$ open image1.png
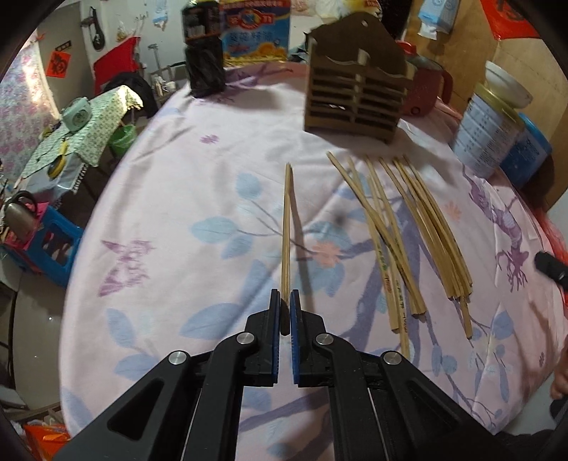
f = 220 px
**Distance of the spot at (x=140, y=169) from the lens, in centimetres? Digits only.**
23.4

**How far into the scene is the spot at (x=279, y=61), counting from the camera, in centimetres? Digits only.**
38.0

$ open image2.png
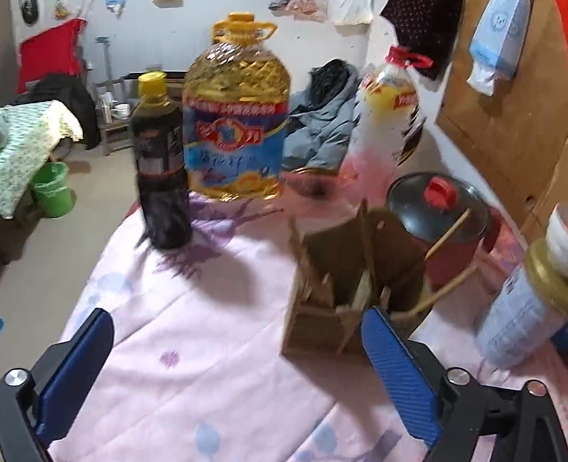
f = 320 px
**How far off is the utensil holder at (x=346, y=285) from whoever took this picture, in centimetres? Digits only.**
35.3

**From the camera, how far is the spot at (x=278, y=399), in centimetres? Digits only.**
34.1

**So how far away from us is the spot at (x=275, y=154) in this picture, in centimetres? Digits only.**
49.8

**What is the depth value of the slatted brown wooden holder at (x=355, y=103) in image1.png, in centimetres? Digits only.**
24.7

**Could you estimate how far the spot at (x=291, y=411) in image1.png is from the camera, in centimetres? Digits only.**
12.6

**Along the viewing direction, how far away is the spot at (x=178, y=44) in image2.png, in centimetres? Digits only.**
208.0

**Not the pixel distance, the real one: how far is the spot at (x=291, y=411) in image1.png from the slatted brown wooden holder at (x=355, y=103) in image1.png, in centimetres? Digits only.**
35.2

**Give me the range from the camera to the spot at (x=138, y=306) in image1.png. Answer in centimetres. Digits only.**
15.6

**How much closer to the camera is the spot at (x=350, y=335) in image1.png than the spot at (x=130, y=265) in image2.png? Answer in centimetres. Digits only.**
28.4

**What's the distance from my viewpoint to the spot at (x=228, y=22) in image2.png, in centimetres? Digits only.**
36.2

